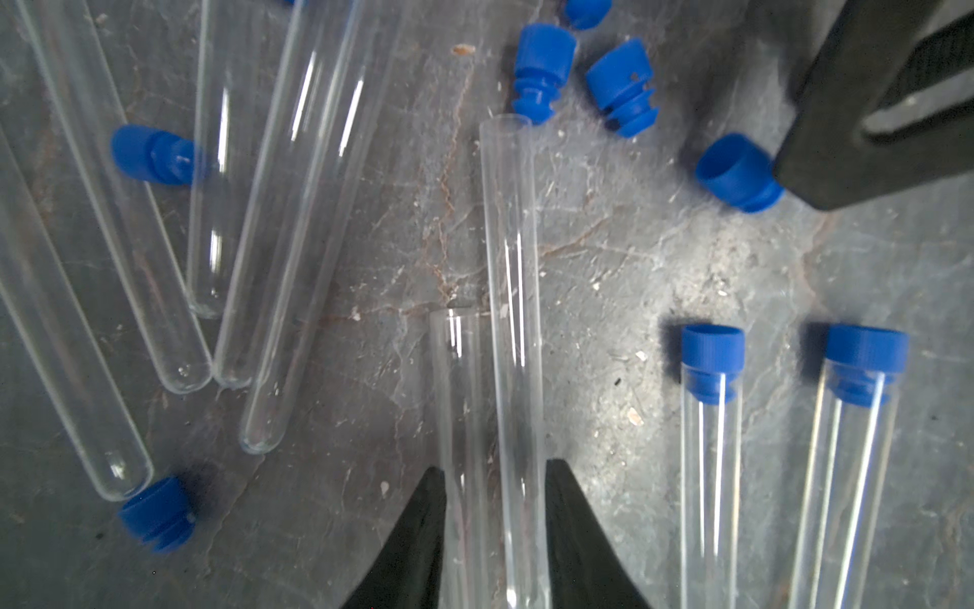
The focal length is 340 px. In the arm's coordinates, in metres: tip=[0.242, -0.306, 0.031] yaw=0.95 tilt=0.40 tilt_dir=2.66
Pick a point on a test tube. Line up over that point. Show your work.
Test tube: at (864, 366)
Where the gripper would land: (495, 453)
Error right in the image: about 0.103 m
Error up in the image: about 0.032 m
Image right, in the arm's axes = (cos(yaw), sin(yaw)) = (cos(0.95), sin(0.95)) = (0.582, 0.813)
Image up, in the arm's axes = (-sin(yaw), cos(yaw)) = (-0.813, 0.582)
Move = error right * image right + error up * image up = 0.103 * (0.582, 0.813) + 0.032 * (-0.813, 0.582) = (0.034, 0.102) m
Goal = tip + move = (0.242, -0.306) + (0.034, 0.102) = (0.276, -0.204) m
Length of the move = sqrt(0.034^2 + 0.102^2) = 0.108 m
Lined up already (within 0.02 m)? 0.108 >= 0.02, so no
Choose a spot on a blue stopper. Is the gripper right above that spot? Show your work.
Blue stopper: at (735, 176)
Where the gripper would land: (495, 453)
Error right in the image: about 0.066 m
Error up in the image: about 0.080 m
Image right, in the arm's axes = (cos(yaw), sin(yaw)) = (cos(0.95), sin(0.95)) = (0.582, 0.813)
Image up, in the arm's axes = (-sin(yaw), cos(yaw)) = (-0.813, 0.582)
Move = error right * image right + error up * image up = 0.066 * (0.582, 0.813) + 0.080 * (-0.813, 0.582) = (-0.027, 0.100) m
Goal = tip + move = (0.242, -0.306) + (-0.027, 0.100) = (0.215, -0.206) m
Length of the move = sqrt((-0.027)^2 + 0.100^2) = 0.104 m
Lined up (within 0.02 m)? 0.104 >= 0.02, so no
